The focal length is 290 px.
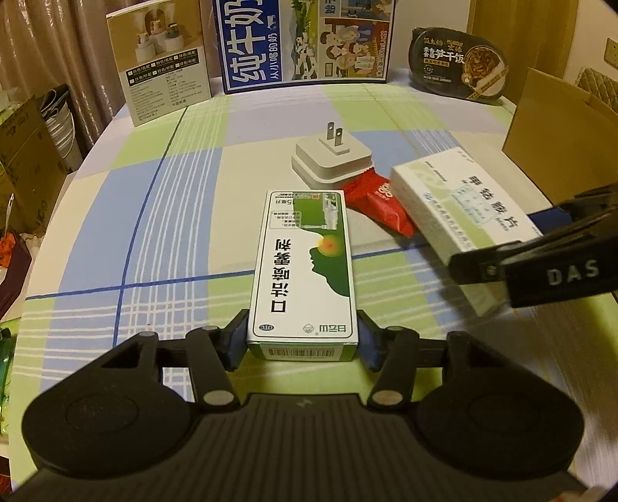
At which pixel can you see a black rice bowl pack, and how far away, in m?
[459,65], 0.376 m

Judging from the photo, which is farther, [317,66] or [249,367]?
[317,66]

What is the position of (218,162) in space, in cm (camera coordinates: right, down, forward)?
(-8.8, -8.6, 28.0)

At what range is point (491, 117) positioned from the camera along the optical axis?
1.239 ft

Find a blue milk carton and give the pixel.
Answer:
(304, 39)

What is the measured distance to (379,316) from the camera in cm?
17.5

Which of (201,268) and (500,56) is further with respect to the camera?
(500,56)

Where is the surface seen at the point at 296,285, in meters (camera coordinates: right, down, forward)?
(-0.004, 0.020, 0.148)

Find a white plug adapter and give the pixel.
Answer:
(331, 160)

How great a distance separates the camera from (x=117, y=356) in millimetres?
73

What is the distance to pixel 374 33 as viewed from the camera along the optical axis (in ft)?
1.174

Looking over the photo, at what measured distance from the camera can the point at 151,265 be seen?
0.655 feet

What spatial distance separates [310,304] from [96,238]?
21.1cm

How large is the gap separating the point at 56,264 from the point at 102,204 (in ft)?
0.267

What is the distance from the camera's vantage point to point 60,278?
18.7cm

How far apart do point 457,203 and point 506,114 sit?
1.395ft

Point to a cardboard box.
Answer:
(556, 135)

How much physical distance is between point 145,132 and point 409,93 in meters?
0.414

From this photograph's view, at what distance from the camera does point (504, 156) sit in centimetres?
30.0

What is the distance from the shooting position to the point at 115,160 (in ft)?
0.967

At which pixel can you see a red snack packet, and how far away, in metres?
(381, 206), 0.213 metres

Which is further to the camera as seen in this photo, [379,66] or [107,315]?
[379,66]

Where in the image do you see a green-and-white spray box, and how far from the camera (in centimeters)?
[303,266], 15.6 centimeters
